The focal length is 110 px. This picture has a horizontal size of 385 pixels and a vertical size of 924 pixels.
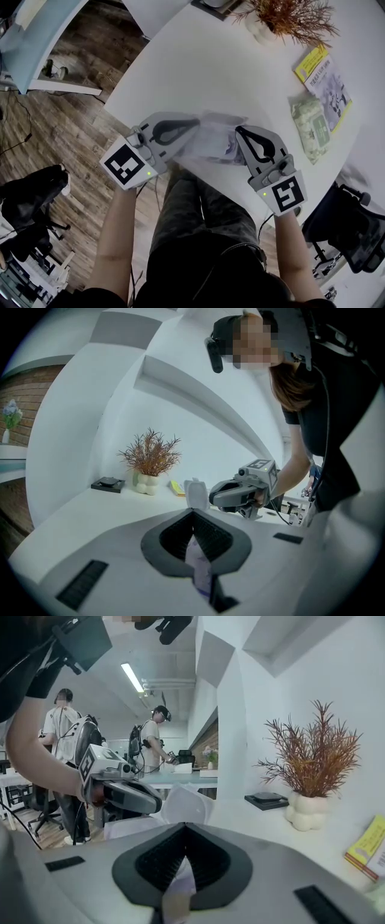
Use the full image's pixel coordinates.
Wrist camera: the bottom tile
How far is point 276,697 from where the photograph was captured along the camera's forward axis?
1.413 feet

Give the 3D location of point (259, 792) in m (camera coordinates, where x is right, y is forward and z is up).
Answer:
(0.289, 0.453, -0.094)

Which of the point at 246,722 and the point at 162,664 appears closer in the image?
the point at 246,722

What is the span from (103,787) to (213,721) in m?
1.562

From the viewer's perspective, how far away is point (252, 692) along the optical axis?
0.418 meters

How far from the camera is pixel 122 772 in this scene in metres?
0.214

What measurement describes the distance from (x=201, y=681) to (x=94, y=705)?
166.84 inches

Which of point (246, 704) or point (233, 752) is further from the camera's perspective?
point (233, 752)

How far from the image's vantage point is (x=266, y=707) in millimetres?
430

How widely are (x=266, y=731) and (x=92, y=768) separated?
0.589 metres

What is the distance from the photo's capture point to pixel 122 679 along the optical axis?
235.9cm

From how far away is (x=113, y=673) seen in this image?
2056mm

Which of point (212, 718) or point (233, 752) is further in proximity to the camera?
point (212, 718)

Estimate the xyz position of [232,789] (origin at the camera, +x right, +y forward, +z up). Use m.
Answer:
(0.206, 0.575, -0.098)

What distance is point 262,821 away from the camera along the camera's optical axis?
266 mm

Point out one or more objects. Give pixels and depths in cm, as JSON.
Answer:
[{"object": "ceiling lamp", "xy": [132, 678], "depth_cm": 210.5}]

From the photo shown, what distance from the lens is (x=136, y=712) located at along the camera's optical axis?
402.2cm

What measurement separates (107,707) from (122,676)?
6.358ft
